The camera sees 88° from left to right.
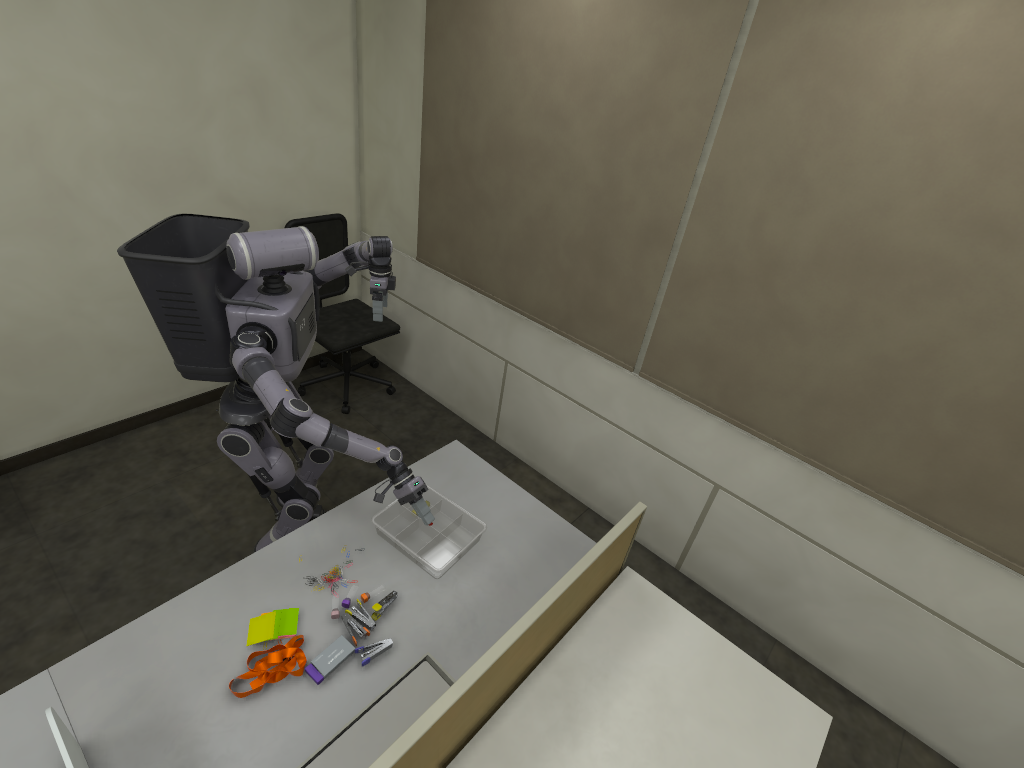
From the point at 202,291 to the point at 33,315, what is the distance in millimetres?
1398

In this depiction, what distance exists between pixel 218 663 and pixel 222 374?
0.87 m

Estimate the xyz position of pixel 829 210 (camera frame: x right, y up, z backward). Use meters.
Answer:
(0.972, 0.531, -1.615)

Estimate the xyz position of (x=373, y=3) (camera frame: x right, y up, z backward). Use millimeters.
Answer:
(-677, 1861, -2582)

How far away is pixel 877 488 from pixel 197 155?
3.12 metres

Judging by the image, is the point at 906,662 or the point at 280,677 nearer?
the point at 280,677

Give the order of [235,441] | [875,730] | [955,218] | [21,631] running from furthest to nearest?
[875,730] → [21,631] → [235,441] → [955,218]

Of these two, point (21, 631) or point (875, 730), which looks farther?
point (875, 730)

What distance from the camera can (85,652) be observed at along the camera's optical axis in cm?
116.8

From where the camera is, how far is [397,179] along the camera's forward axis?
2907mm

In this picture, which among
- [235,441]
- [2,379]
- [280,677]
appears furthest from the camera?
[2,379]

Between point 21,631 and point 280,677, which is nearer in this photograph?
point 280,677

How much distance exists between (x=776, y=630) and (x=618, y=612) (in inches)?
49.82

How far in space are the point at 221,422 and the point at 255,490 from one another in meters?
0.60

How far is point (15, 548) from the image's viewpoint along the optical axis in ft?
7.06

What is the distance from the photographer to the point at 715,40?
1662mm

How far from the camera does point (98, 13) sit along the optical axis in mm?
1991

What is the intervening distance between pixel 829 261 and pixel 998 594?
1182 millimetres

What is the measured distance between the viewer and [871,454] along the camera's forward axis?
5.812ft

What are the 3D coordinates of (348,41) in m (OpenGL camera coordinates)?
(-0.843, 1.765, -2.720)

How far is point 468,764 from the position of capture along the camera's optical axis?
1091mm

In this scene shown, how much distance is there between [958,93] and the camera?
1345 mm

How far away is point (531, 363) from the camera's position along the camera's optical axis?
8.849 ft
